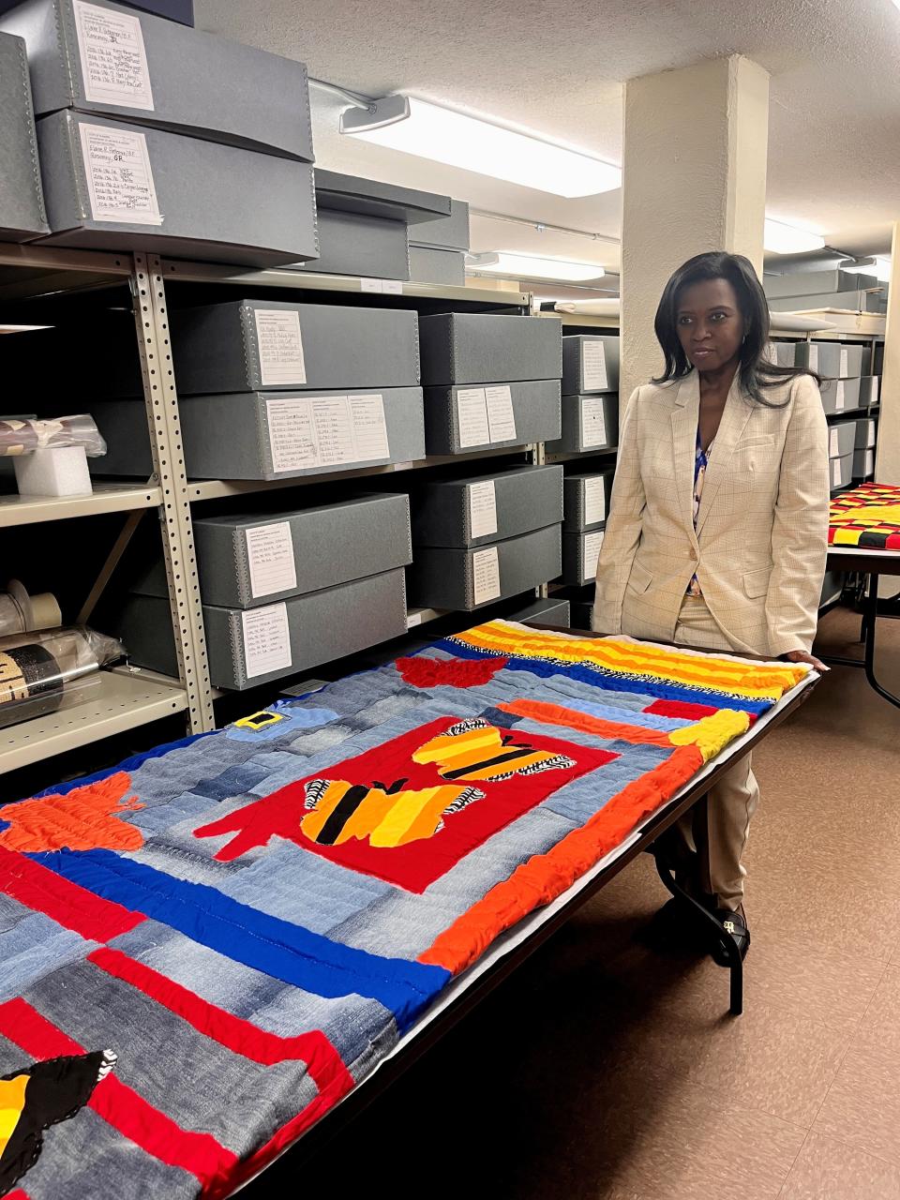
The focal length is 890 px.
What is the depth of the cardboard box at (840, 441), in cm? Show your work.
Opposite edges: (842, 421), (842, 457)
Physical size ≈ 20.3 cm
Apparent size = 457 - 421 = 36 px
Distance from the camera = focal length · physical size / apparent size = 890 · 20.3 / 36 = 501.9 cm
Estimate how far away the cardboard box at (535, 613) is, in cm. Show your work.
Opposite edges: (508, 616), (570, 623)
Physical size ≈ 19.1 cm
Apparent size = √((570 - 508)² + (623 - 616)²) = 62 px
Distance from the camera = focal length · physical size / apparent size = 890 · 19.1 / 62 = 274.2 cm
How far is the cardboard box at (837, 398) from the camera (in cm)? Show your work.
Opposite edges: (820, 393), (859, 393)
Physical size ≈ 22.1 cm
Apparent size = 859 - 820 = 39 px
Distance from the camera = focal length · physical size / apparent size = 890 · 22.1 / 39 = 504.3 cm
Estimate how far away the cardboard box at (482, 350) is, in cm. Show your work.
Opposite edges: (419, 350), (562, 350)
Physical size ≈ 37.0 cm
Apparent size = 562 - 419 = 143 px
Distance from the camera = focal length · physical size / apparent size = 890 · 37.0 / 143 = 230.3 cm
